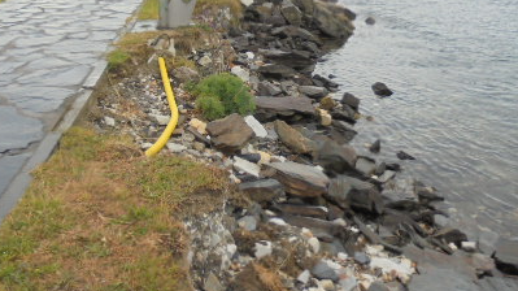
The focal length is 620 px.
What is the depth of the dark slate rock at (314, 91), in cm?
822.0
